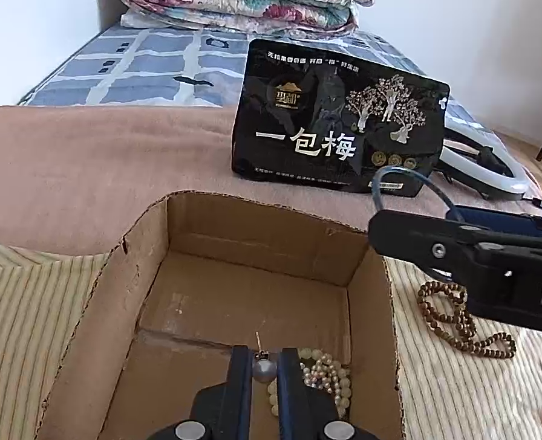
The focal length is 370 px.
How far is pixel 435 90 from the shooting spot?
381 millimetres

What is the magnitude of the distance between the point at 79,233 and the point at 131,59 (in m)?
0.567

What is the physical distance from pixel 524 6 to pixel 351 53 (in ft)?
4.031

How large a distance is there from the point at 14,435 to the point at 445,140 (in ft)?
2.344

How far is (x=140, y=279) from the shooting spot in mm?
251

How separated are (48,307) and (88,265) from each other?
0.164 feet

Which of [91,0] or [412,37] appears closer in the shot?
[91,0]

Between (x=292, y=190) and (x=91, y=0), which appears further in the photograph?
(x=91, y=0)

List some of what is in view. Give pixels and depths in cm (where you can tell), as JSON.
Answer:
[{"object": "cardboard box", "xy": [259, 270], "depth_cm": 30.2}, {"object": "grey pearl stud earring", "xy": [262, 368]}, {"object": "coiled pearl bracelet", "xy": [323, 376]}]

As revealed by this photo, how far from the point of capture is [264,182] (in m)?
0.410

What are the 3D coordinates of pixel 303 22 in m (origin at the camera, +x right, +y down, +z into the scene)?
(0.099, -0.595, 1.005)

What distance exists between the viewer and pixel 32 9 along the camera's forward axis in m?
0.513

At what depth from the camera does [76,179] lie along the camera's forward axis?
0.360 m

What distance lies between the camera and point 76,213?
1.059ft

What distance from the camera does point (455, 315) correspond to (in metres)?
0.301

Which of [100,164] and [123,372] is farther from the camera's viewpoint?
[100,164]

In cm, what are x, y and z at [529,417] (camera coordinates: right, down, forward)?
(23.1, 16.4, 23.4)

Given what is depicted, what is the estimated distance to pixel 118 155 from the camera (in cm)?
40.6
